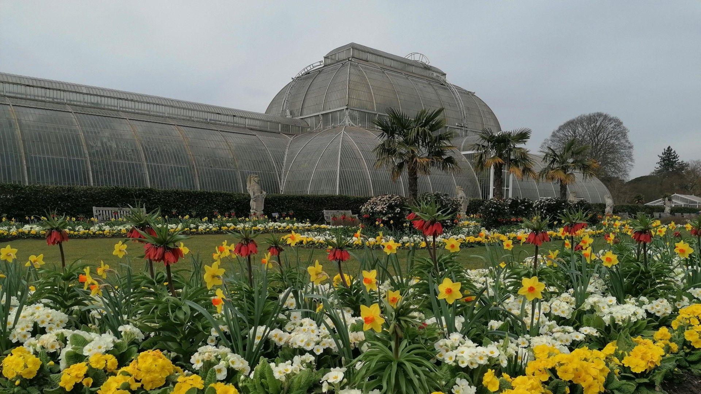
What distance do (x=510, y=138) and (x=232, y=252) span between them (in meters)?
19.7

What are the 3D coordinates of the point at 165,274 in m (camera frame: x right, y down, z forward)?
(-1.54, 0.64, 3.57)

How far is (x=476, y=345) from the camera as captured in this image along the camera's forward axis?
2.36 meters

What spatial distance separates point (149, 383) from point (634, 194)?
58692 mm

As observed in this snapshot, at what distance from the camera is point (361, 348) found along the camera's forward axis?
7.88ft

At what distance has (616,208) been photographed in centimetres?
3441

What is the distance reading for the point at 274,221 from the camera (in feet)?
59.9

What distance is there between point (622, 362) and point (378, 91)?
32.2 metres

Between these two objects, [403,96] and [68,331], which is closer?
[68,331]

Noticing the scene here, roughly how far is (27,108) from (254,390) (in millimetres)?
24422

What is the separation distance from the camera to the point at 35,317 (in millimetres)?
2635

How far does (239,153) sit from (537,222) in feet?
79.6

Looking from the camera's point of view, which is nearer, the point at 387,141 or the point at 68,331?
the point at 68,331

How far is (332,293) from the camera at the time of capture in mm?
3121

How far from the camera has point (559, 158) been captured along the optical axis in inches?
976

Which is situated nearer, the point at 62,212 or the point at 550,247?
the point at 550,247

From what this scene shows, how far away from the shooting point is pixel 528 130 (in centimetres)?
2161

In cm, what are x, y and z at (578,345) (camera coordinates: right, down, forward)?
(152, 99, 285)

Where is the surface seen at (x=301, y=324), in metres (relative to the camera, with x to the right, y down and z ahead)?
(-0.30, 0.79, 2.64)

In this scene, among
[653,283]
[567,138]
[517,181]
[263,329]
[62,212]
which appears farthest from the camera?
[567,138]

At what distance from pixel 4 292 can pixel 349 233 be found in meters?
8.47

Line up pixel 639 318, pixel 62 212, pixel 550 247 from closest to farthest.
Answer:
pixel 639 318, pixel 550 247, pixel 62 212

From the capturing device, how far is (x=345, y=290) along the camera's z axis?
3.14 meters
